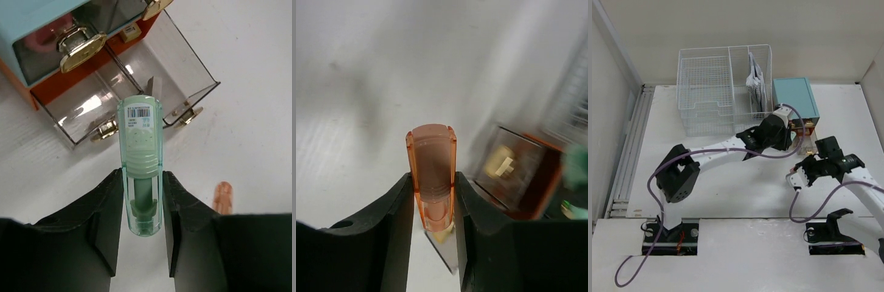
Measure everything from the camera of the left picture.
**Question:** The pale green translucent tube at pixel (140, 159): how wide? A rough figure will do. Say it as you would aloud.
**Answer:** Twenty-four millimetres.

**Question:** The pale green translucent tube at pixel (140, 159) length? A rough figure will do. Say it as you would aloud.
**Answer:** Eighty-six millimetres.

